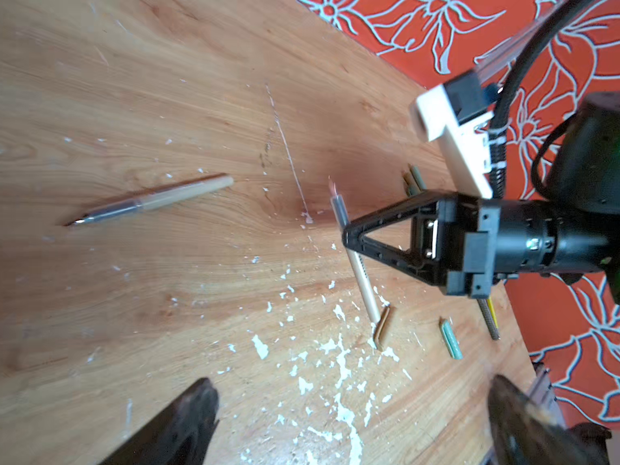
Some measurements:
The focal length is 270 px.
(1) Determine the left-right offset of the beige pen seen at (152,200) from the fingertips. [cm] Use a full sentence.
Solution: Measured left/right from the fingertips, the beige pen seen at (152,200) sits 15.0 cm left.
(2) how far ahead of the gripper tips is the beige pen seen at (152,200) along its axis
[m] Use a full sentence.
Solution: The forward distance from the fingertips along the approach axis to the beige pen seen at (152,200) is 0.143 m.
